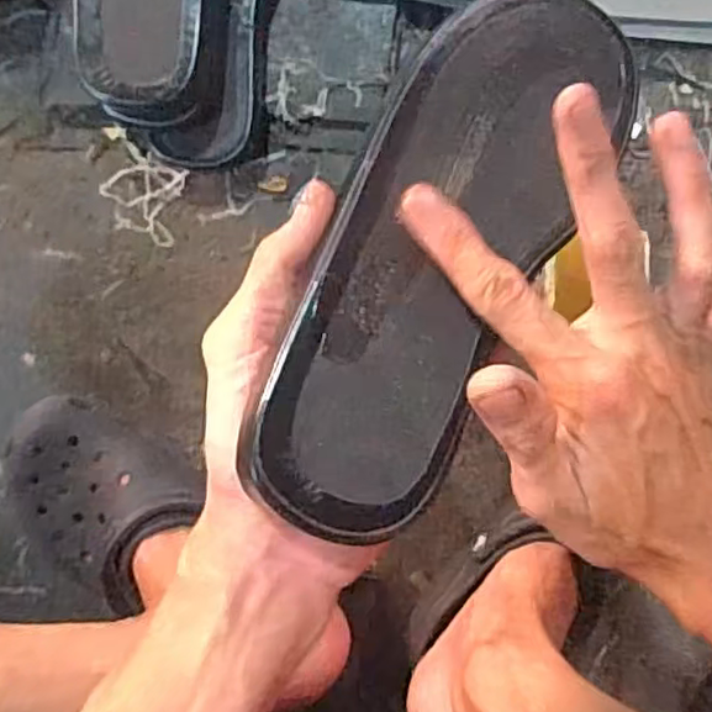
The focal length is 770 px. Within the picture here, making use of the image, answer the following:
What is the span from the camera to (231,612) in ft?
0.962

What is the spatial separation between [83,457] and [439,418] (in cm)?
33.6

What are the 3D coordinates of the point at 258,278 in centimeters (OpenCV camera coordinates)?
(-3.5, -2.9, 28.8)

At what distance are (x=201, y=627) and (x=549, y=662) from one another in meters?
0.223

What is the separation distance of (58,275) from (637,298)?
431mm

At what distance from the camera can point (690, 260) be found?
0.836 ft

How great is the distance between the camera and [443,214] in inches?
11.08

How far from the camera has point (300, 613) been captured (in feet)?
0.983

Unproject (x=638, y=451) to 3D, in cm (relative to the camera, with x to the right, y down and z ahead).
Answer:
(10.3, 3.4, 27.6)

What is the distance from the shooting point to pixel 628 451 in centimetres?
27.5

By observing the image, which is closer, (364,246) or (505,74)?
(364,246)

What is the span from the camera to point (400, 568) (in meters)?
0.593

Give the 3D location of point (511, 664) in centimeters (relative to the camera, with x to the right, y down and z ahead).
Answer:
(8.8, 16.8, 44.1)

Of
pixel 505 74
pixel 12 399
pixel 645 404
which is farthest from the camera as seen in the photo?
pixel 12 399

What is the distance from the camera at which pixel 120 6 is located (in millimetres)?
456

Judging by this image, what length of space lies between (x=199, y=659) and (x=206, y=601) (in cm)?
1.9

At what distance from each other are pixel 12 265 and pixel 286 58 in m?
0.240

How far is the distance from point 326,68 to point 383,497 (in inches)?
14.00

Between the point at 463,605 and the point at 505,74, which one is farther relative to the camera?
the point at 463,605

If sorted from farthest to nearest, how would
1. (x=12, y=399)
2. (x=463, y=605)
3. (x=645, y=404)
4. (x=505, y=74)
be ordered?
(x=12, y=399) > (x=463, y=605) > (x=505, y=74) > (x=645, y=404)

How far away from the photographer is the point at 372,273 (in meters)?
0.279

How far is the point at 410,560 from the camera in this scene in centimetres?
59.4

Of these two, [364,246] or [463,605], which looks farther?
[463,605]
